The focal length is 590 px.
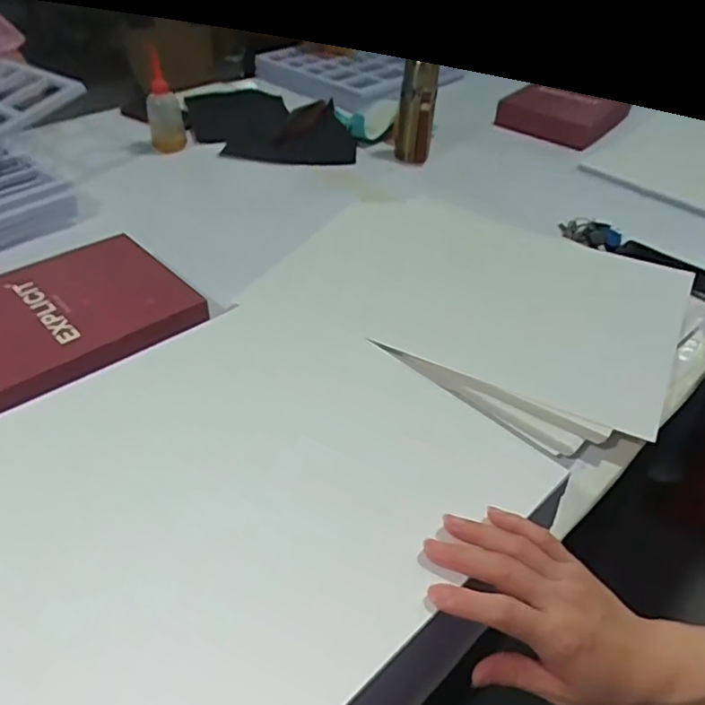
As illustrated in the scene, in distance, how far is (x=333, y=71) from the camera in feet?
4.325

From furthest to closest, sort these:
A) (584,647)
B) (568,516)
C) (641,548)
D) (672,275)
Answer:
(641,548)
(672,275)
(568,516)
(584,647)

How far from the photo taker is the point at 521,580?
1.215 feet

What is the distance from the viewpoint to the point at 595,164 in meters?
1.066

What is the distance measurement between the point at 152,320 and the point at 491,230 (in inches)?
18.65

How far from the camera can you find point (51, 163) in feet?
3.533

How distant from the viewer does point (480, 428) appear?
53.7cm

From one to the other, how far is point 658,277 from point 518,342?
0.805 feet

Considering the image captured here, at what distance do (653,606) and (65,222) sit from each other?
4.989 feet

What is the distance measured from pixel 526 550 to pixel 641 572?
122.7 cm

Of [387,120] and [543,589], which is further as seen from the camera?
[387,120]

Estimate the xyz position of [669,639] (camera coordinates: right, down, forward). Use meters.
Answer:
(0.201, 0.181, 0.372)

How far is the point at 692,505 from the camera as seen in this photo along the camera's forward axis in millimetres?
1312

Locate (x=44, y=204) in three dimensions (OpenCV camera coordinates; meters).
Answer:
(-0.468, -0.225, 0.893)

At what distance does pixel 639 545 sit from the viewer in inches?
53.97

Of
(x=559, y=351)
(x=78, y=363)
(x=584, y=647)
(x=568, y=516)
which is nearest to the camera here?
(x=584, y=647)

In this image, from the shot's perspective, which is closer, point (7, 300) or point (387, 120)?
point (7, 300)

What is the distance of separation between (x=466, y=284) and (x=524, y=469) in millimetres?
441

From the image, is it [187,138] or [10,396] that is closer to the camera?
[10,396]

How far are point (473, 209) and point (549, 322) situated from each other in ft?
0.834

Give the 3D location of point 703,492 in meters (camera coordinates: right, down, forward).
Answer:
(0.775, 0.310, 1.299)

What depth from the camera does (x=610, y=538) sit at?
1.384 m

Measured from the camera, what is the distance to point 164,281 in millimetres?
722
